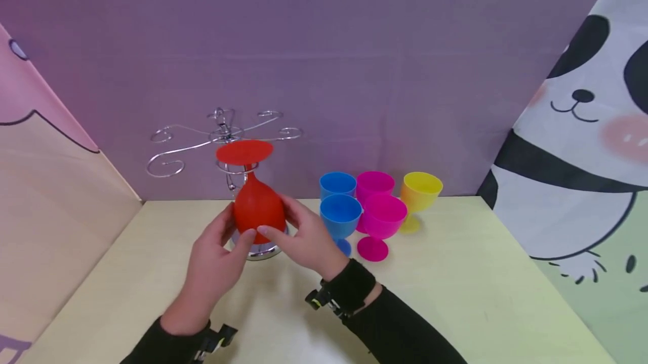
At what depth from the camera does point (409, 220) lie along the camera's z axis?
66.3 centimetres

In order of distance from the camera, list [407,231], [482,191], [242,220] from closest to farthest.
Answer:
[242,220] < [407,231] < [482,191]

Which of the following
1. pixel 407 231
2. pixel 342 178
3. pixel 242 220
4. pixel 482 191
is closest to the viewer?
pixel 242 220

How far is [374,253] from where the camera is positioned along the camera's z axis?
58.3cm

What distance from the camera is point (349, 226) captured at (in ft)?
1.543

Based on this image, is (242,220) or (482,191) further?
(482,191)

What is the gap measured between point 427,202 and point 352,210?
0.657 ft

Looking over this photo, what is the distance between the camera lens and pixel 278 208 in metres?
0.394

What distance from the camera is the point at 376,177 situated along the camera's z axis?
1.766 ft

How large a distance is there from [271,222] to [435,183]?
0.370 meters

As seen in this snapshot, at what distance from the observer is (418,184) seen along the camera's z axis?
0.540 m

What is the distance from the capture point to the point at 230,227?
0.401 meters

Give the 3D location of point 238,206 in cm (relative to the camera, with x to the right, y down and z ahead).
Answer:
(-13.0, 4.0, 37.1)

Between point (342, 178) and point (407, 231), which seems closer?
point (342, 178)

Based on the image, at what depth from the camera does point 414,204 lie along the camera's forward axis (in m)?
0.560

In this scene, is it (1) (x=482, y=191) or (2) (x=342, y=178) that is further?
(1) (x=482, y=191)

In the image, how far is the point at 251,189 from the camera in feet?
1.199

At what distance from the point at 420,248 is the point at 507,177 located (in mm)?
337

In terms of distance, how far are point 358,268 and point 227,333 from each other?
22.4 cm

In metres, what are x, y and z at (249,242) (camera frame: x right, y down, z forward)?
(-0.108, 0.098, 0.357)

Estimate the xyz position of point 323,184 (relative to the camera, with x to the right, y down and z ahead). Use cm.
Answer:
(0.2, 0.3, 52.6)

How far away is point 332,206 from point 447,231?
350mm

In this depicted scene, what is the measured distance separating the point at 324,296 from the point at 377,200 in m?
0.223
